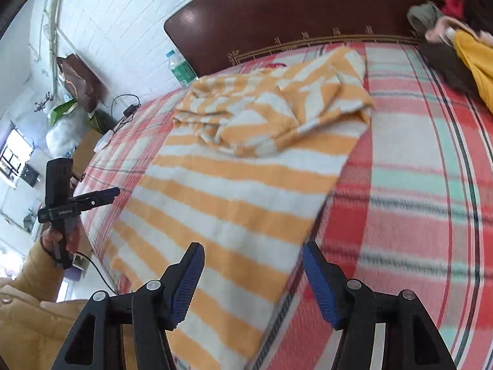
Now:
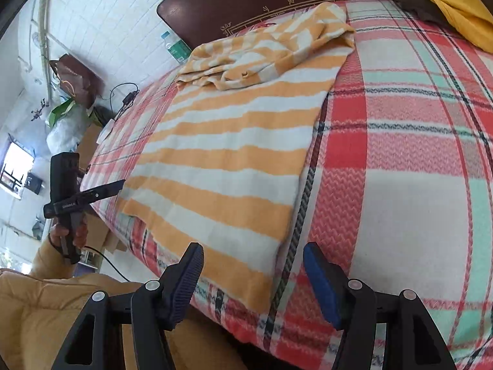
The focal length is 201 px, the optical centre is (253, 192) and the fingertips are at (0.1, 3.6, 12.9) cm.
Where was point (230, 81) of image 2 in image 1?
[223, 146]
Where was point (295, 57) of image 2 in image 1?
[299, 134]
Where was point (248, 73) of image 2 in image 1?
[243, 148]
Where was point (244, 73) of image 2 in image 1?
[239, 146]
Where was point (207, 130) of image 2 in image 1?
[194, 203]
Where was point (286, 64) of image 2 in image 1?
[288, 141]
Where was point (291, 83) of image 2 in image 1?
[290, 170]
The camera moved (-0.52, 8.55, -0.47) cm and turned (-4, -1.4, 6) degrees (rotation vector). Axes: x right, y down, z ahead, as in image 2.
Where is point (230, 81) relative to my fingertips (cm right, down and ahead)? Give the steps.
Match in image 1: (223, 146)
Lens distortion: too large to triangulate
Depth ≈ 25.7 cm
Right of the camera ≈ -3.5 cm
Down from the camera ≈ -16.2 cm
Offset = (right, down, depth) − fingertips = (-3.5, -16.2, 25.7) − (0.1, 3.6, 12.9) = (-3.6, -19.8, 12.8) cm
Is that point where the fingertips would close? no
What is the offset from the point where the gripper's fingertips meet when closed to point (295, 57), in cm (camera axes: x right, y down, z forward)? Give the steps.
Match in image 1: (299, 134)
Lens distortion: too large to triangulate
Depth ≈ 20.7 cm
Right of the camera ≈ 5.2 cm
Down from the camera ≈ -17.1 cm
Offset = (right, down, depth) − fingertips = (5.2, -17.1, 20.7) − (0.1, 3.6, 12.9) = (5.1, -20.7, 7.8) cm
Is that point where the fingertips would close? no
